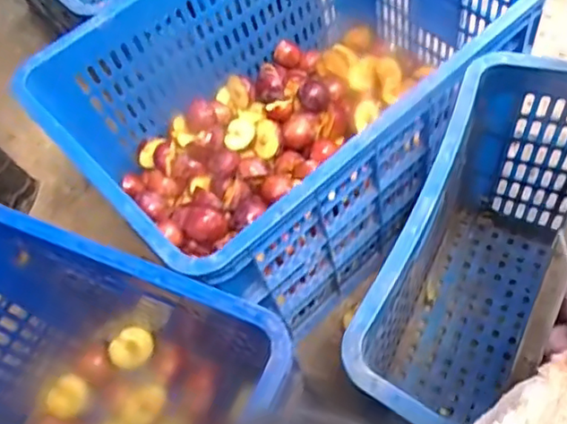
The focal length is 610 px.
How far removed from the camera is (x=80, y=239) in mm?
629

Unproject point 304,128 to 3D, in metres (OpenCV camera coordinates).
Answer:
(0.032, -0.124, 0.903)

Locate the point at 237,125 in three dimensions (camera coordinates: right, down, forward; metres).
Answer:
(-0.065, -0.126, 0.903)

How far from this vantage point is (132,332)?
0.833 metres

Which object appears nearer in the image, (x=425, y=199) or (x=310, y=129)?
(x=425, y=199)

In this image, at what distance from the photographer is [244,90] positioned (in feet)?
2.947

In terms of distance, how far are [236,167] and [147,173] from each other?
13.4 cm

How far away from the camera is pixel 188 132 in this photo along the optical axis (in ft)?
2.937

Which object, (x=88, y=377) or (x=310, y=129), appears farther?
(x=310, y=129)

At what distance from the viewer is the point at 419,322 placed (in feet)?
2.658

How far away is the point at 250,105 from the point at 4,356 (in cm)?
45.3

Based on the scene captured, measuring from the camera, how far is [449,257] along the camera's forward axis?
0.813 m

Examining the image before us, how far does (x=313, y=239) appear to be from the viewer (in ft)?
2.229

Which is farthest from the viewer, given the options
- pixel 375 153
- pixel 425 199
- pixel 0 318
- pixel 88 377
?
pixel 88 377

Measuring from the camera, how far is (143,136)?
2.918 feet

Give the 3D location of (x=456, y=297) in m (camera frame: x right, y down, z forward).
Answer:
(0.237, 0.117, 0.812)

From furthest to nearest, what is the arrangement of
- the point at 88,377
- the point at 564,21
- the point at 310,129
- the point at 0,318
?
the point at 564,21 > the point at 310,129 > the point at 88,377 > the point at 0,318

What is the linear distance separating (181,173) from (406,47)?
42.5cm

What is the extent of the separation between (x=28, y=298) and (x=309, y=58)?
54.8 centimetres

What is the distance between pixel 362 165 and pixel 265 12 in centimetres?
39.6

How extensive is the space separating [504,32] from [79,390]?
0.681 meters

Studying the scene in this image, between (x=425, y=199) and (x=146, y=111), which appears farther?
(x=146, y=111)

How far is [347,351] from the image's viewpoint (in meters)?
0.486
